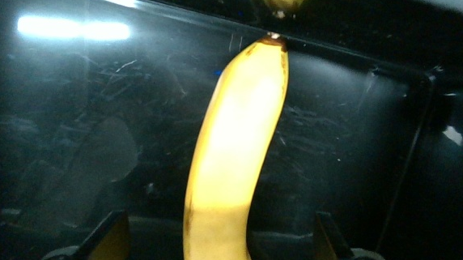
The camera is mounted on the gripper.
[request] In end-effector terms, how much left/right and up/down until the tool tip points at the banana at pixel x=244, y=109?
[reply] The move is 12 mm to the right and 64 mm up.
